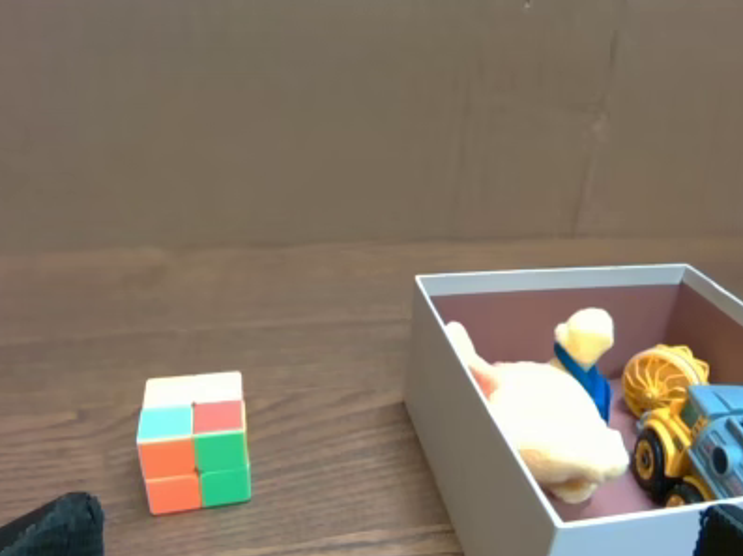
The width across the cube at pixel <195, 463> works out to 4.9 centimeters.
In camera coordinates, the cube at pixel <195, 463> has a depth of 29.3 centimeters.
